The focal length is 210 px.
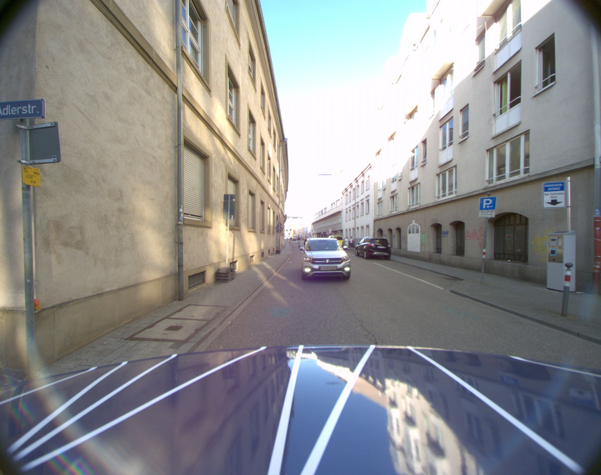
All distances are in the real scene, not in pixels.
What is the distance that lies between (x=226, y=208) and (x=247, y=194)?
3744mm

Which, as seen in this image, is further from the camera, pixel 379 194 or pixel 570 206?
pixel 379 194

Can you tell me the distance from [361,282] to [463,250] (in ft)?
22.0

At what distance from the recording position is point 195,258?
589 centimetres

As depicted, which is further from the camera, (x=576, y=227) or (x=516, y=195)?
(x=516, y=195)

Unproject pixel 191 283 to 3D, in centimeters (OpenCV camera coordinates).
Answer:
(-303, 120, 581)

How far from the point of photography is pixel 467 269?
9.88m

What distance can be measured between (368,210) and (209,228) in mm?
22646

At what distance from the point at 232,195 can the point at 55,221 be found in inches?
267

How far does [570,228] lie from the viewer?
5.80m

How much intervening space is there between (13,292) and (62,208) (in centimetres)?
109

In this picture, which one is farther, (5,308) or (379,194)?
(379,194)

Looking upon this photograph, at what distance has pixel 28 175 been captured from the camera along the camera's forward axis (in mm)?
2148

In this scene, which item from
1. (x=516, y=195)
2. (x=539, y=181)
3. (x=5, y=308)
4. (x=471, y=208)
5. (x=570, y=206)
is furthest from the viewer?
(x=471, y=208)

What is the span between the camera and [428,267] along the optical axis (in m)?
11.7

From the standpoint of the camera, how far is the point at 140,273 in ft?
13.1

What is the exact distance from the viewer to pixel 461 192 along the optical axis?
10251 mm

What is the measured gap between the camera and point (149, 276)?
13.7ft

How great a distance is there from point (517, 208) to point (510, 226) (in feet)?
3.29

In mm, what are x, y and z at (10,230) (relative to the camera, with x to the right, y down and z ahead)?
(-3091, -98, 2242)

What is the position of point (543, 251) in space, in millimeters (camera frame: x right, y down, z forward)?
(7650, 384, 6667)

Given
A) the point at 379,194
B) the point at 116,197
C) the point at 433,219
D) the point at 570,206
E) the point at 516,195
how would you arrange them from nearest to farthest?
1. the point at 116,197
2. the point at 570,206
3. the point at 516,195
4. the point at 433,219
5. the point at 379,194

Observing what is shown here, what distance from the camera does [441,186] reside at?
471 inches
